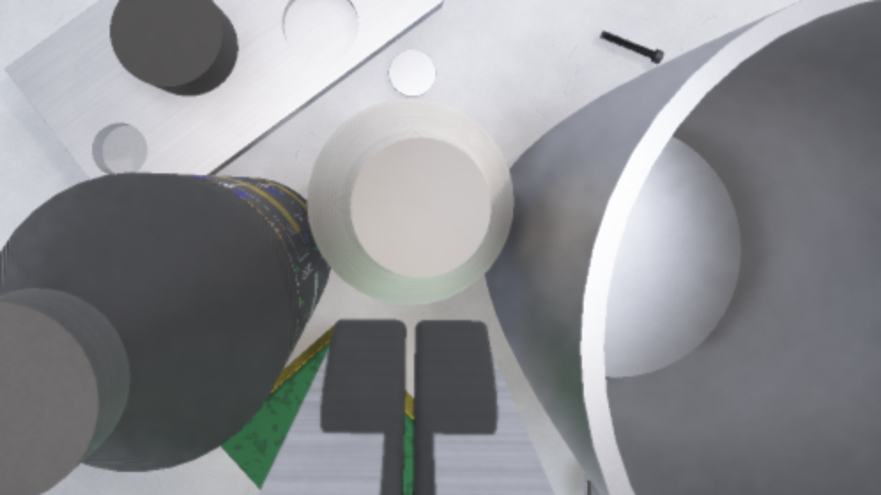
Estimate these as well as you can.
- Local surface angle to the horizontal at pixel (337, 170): 63 deg
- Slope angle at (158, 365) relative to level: 61 deg
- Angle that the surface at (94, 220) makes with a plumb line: 29 deg
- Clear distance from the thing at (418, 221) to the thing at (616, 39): 8.3 cm
